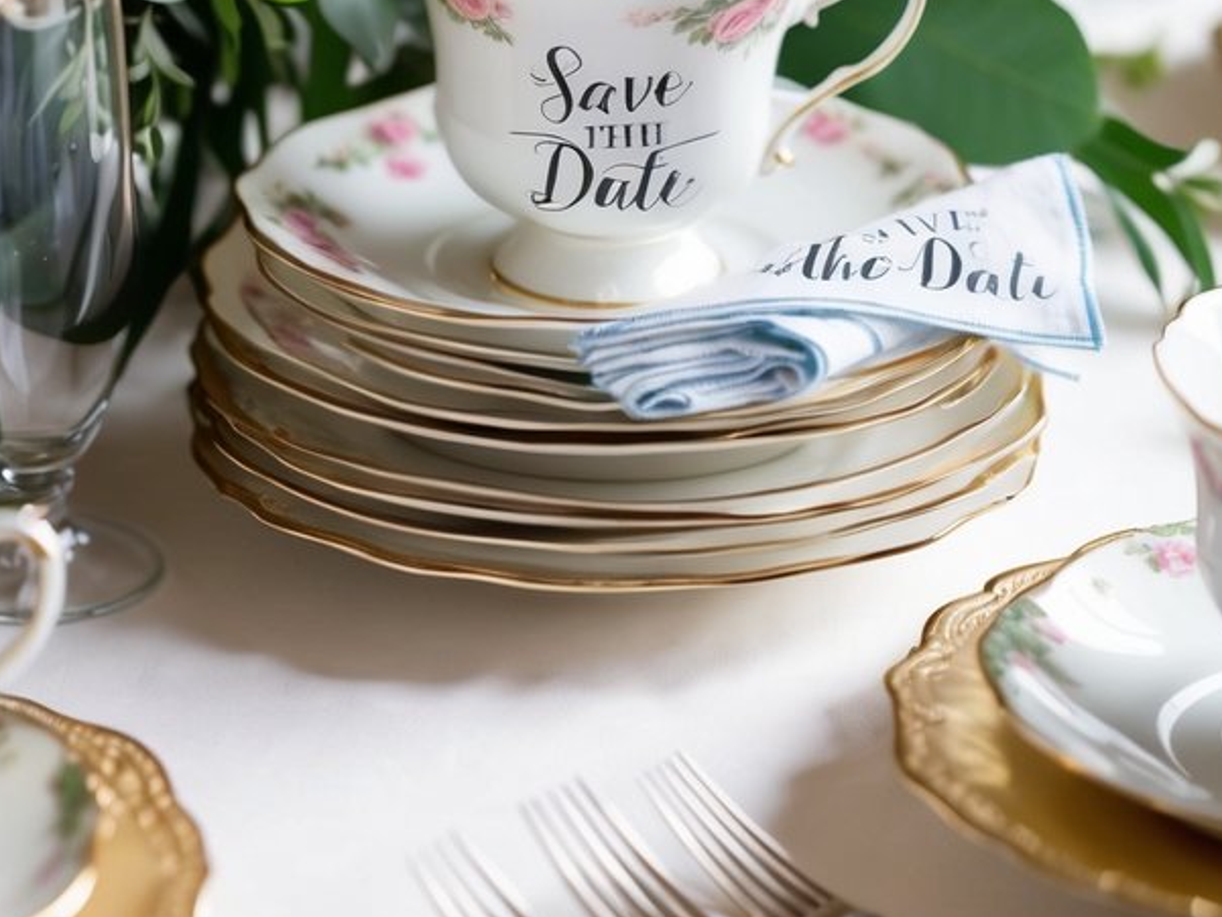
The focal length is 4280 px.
How much distance lies between the saucer at column 448, row 234 and the teacup at column 621, row 53, point to point?
A. 0.038 m B. 0.081 m C. 0.018 m
B.
I want to know how far the teacup at column 621, row 53 is from the camera.
A. 0.438 m B. 0.922 m
B.
Quick question, how long is the saucer at column 448, row 234?
A. 0.068 m B. 0.165 m C. 0.043 m D. 0.106 m
B.
Estimate the camera's range to the saucer at column 448, row 234.
A. 0.097 m B. 0.453 m C. 0.209 m D. 0.979 m
D.
